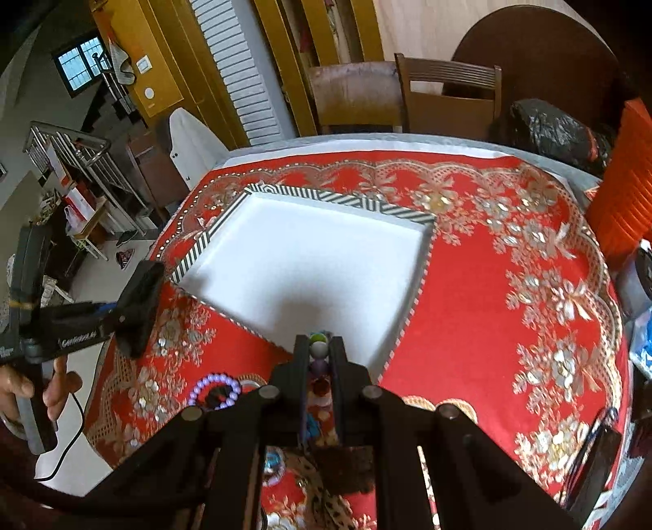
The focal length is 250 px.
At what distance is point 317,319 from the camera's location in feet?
0.945

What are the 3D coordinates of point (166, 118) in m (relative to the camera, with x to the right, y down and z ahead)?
(-0.605, -0.654, 0.725)

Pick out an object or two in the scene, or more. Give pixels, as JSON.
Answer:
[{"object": "small window", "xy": [79, 67]}]

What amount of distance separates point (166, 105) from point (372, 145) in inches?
42.01

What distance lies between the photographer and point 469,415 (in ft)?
0.617

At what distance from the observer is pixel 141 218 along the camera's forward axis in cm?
188.8

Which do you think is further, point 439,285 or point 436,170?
point 436,170

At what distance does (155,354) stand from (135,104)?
1.334m

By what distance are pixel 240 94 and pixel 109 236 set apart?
8.704 ft

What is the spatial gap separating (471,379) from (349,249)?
0.736ft

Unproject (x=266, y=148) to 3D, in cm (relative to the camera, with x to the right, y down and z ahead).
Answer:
(-12.8, -34.1, 58.4)

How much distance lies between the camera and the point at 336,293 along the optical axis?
30.1 centimetres

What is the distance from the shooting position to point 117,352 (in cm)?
33.2

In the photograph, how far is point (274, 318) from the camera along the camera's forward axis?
11.89 inches

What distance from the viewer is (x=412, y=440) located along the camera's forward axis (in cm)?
5.5

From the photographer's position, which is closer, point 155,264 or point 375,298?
point 155,264

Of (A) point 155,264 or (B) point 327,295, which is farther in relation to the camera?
(B) point 327,295

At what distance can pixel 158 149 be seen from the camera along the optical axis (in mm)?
826
